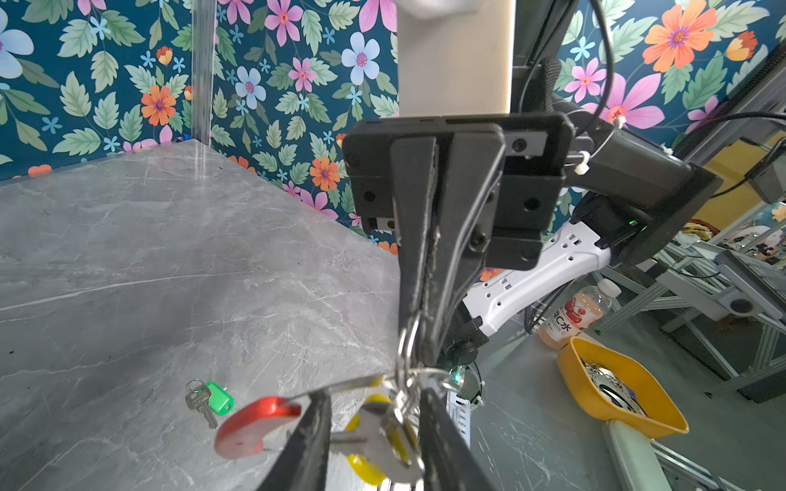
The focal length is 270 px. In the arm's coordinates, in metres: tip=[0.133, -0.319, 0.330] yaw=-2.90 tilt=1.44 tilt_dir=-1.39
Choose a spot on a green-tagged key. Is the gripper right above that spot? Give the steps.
Green-tagged key: pixel (222, 403)
Spot straight below the gripper: (374, 407)
Gap right in the image ≈ -0.085 m
Gap up in the image ≈ 0.133 m
Image right, in the arm's axes = (cos(yaw), sin(yaw)) = (cos(-2.90), sin(-2.90)) = (-0.971, -0.239)
Image up, in the arm's axes = (-sin(yaw), cos(yaw)) = (0.239, -0.971)
Move = gap right · image right + gap up · image up = -0.085 · (-0.971, -0.239) + 0.133 · (0.239, -0.971) = (0.114, -0.109) m
New position = tip + move = (0.133, -0.319) + (0.114, -0.109) = (0.247, -0.428) m
Length of the move = √(0.114² + (-0.109)²) = 0.158 m
Lined up (within 0.02 m)? 0.158 ≥ 0.02, so no
